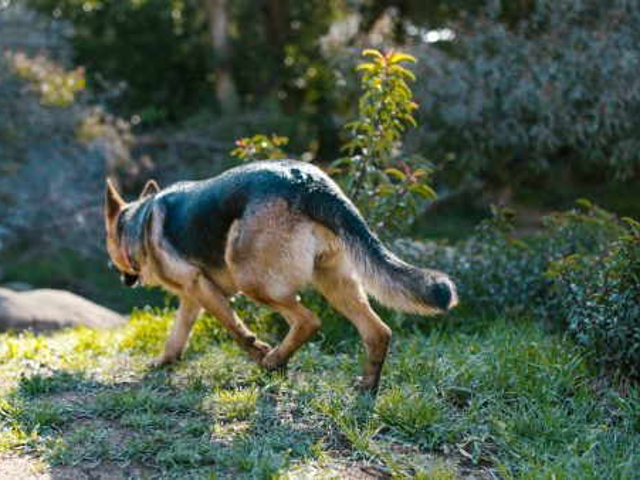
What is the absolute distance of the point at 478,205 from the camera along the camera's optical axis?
1579 cm

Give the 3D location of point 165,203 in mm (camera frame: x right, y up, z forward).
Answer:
(-1096, 257, 5788)

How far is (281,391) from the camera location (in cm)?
519

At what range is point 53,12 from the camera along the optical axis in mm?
18786

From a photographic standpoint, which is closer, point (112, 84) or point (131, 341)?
point (131, 341)

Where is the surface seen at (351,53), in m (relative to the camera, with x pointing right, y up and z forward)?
(0.47, 2.79, 12.15)

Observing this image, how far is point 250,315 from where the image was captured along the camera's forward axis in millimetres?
6794

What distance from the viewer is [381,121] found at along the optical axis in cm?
658

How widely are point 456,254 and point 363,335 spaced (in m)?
2.68

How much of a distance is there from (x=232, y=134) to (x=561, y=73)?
7.60 m

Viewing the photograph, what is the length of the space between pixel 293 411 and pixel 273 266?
0.88 m

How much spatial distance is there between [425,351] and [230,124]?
1149 centimetres

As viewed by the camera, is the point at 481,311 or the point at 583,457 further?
the point at 481,311

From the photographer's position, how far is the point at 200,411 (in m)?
4.95

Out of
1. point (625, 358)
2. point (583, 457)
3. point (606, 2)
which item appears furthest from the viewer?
point (606, 2)

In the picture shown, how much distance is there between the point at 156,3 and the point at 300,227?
15.6 m

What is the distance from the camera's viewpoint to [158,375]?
583 cm

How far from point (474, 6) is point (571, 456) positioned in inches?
493

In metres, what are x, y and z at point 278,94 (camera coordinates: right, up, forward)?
(-1.03, 3.64, 20.36)

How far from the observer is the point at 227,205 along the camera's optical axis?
17.1 ft

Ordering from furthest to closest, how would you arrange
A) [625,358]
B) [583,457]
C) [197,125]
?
1. [197,125]
2. [625,358]
3. [583,457]

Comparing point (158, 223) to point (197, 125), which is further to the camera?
point (197, 125)

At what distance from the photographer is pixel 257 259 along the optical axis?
4996 mm
